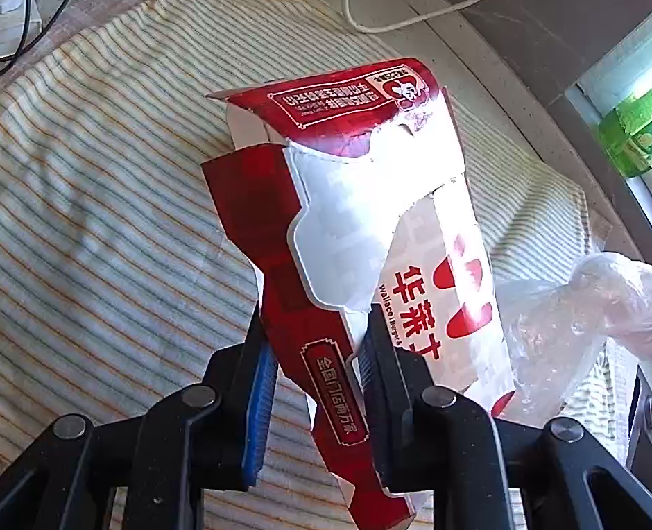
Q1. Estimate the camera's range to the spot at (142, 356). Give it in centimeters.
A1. 19.3 centimeters

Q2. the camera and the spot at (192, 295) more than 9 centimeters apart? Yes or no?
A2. yes

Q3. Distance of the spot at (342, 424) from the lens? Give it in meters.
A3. 0.114 meters

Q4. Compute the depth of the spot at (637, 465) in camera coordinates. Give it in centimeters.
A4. 39.2 centimeters

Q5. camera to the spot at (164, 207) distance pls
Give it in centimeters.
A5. 22.7 centimeters

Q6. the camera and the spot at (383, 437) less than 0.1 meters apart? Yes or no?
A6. yes

